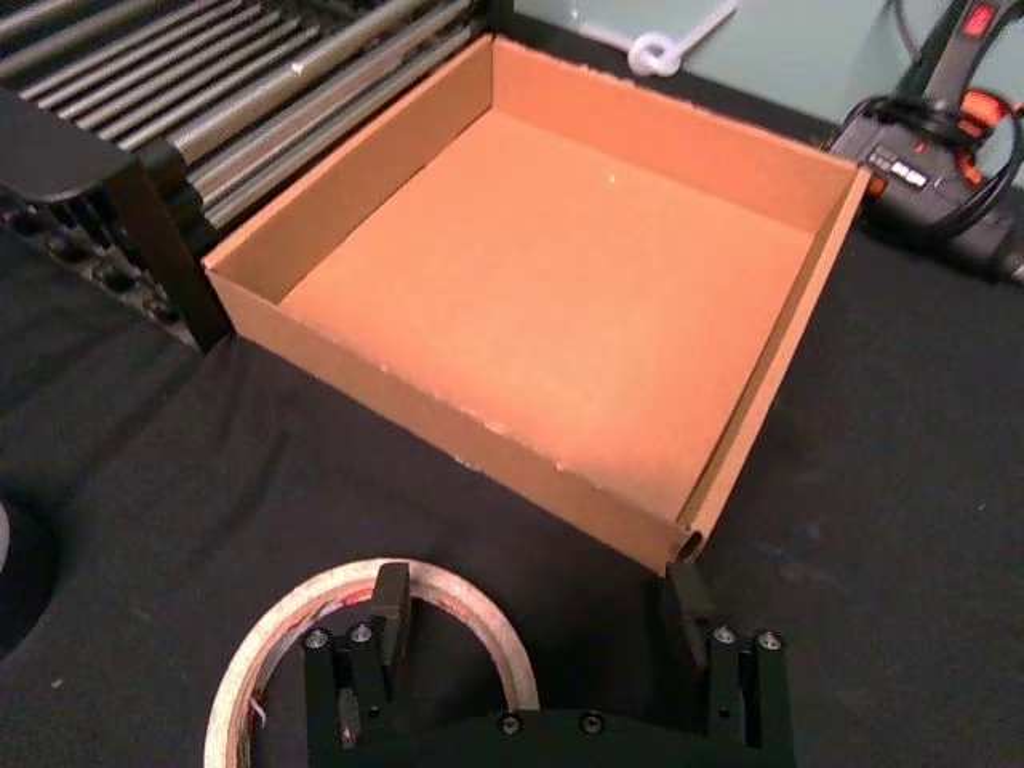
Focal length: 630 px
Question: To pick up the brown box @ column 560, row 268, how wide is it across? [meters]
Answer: roughly 0.201 m

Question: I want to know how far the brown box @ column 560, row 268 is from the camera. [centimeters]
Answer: roughly 28.7 cm

